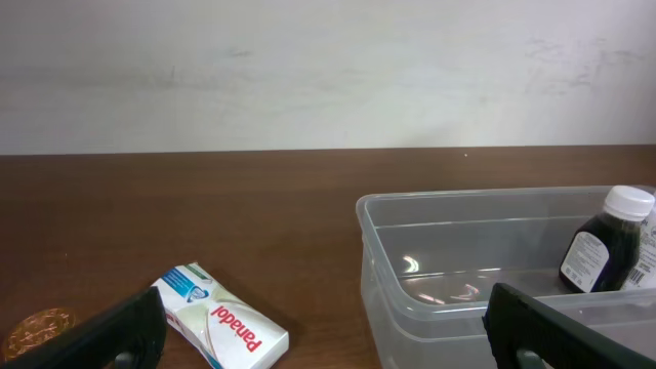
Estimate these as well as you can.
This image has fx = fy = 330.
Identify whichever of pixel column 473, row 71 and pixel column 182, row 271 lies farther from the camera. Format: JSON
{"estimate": "pixel column 473, row 71"}
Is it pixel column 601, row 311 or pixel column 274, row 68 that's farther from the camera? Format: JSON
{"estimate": "pixel column 274, row 68"}
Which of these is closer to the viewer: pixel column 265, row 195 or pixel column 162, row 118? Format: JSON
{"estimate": "pixel column 265, row 195"}
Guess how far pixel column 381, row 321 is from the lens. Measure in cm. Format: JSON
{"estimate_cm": 25.5}
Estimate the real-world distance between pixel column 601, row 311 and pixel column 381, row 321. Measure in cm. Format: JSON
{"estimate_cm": 14.2}
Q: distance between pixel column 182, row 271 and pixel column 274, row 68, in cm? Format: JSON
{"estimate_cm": 37.8}
